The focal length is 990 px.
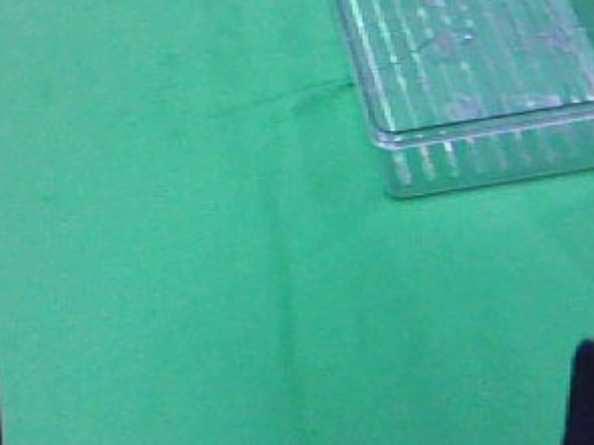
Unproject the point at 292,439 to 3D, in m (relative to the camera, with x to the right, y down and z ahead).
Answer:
(-0.002, 0.082, 0.382)

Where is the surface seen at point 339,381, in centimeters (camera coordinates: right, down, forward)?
(1.6, 6.2, 39.5)

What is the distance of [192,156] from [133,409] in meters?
0.128

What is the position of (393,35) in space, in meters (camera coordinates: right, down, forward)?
(0.049, -0.096, 0.504)

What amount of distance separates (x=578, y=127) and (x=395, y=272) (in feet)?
0.367

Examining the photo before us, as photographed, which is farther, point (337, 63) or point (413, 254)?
point (337, 63)

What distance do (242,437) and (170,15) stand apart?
244mm

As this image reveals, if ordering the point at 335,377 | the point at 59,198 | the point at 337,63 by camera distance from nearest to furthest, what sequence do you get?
1. the point at 335,377
2. the point at 59,198
3. the point at 337,63

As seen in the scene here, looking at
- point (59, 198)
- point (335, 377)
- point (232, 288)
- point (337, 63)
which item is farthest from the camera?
point (337, 63)

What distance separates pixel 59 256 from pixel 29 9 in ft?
0.556

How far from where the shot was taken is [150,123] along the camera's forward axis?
0.480 m

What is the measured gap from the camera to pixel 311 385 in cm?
39.4

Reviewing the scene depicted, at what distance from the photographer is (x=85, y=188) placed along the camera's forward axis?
0.460 m

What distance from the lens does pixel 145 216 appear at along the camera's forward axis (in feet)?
1.470

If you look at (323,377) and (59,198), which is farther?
(59,198)

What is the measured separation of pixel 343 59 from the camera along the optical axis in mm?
498

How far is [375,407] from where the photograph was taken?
387 millimetres

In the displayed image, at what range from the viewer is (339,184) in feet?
1.480

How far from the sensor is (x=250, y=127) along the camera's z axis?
0.475 metres

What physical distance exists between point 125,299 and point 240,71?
0.139m

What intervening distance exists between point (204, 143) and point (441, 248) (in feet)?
0.408

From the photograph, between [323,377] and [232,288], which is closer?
[323,377]

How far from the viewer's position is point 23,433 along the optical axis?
0.390 meters
